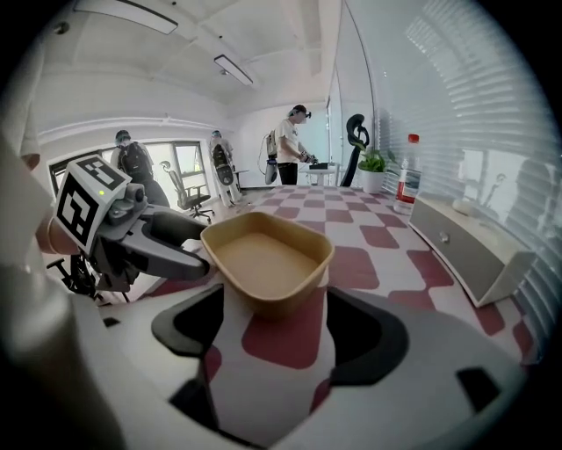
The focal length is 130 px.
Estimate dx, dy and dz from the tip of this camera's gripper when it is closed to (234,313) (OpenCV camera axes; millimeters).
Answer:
(-34, 37, 11)

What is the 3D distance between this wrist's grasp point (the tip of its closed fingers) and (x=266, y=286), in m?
0.039

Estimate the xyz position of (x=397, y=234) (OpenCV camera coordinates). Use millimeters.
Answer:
(250, 20, 215)

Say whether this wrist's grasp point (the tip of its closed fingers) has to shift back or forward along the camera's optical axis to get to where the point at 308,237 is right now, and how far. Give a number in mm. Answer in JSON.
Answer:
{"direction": "forward", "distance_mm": 65}

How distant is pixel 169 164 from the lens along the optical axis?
1706 millimetres

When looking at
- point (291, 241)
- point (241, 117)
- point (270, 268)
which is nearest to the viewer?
point (270, 268)

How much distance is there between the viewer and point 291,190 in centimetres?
61.1

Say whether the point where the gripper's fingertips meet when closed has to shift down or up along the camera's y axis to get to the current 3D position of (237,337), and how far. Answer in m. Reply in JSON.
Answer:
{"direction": "down", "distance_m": 0.047}

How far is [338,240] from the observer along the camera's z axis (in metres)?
0.219

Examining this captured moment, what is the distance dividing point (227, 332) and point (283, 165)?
1.918 metres

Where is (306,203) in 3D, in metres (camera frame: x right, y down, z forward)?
(0.100, -0.067, 0.418)

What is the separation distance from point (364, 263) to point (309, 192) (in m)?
0.431

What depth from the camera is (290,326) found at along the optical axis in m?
0.103

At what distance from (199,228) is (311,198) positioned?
389mm

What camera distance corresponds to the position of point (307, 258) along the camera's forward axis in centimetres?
17.7

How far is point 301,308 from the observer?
0.119 metres

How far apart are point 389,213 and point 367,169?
10.75 inches

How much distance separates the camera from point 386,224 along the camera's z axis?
10.02 inches

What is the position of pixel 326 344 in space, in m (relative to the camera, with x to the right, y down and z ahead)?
(0.043, 0.101, 0.085)

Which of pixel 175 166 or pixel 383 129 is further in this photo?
pixel 175 166

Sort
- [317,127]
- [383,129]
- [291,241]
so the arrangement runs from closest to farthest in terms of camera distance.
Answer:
[291,241] < [383,129] < [317,127]

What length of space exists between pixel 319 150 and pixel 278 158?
2244 millimetres

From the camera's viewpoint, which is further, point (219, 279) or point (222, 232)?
point (222, 232)

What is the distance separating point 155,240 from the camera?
0.113 metres

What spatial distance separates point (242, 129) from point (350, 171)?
13.736 feet

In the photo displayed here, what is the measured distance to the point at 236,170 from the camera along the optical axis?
4.272m

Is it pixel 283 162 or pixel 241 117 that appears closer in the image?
pixel 283 162
